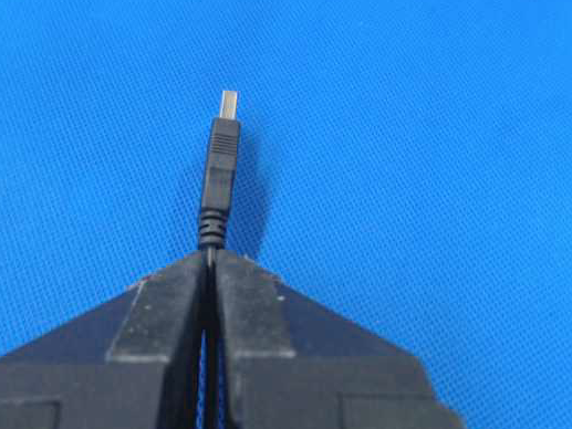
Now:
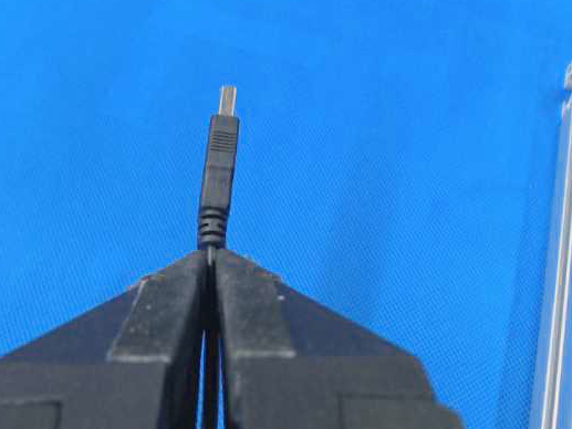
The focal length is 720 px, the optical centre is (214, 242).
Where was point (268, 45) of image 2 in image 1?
out of view
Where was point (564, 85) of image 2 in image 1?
out of view
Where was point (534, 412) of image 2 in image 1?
out of view
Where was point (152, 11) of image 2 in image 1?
out of view
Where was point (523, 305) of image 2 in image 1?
out of view
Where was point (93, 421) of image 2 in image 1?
on the gripper
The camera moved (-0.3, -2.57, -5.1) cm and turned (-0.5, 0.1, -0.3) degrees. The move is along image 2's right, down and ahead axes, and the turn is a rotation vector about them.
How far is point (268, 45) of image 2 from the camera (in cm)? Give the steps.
In image 1: out of view, so can't triangulate
Depth by eye ≈ 30.6 cm
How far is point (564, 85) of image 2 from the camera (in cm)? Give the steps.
In image 1: out of view, so can't triangulate
Depth by eye ≈ 29.7 cm
